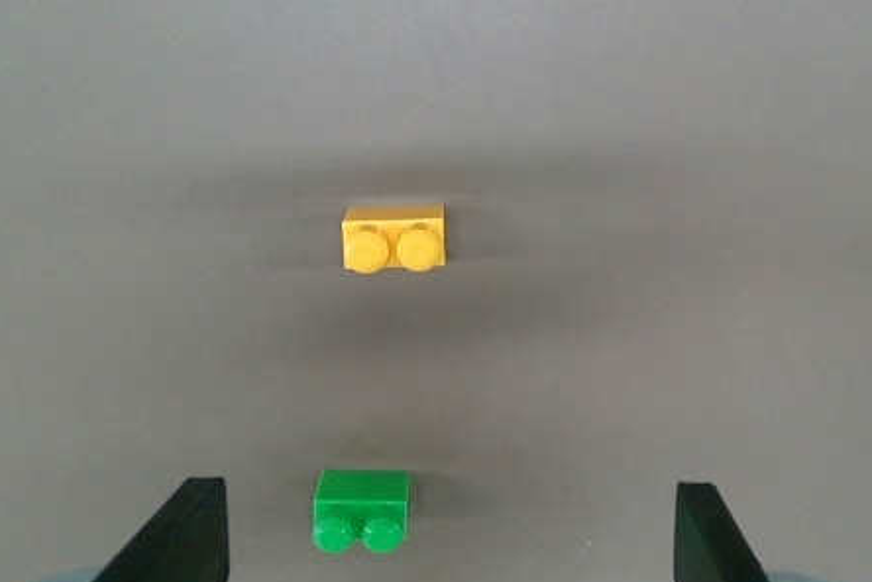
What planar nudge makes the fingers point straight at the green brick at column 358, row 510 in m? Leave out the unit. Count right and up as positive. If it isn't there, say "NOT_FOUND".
[-0.087, -0.168]
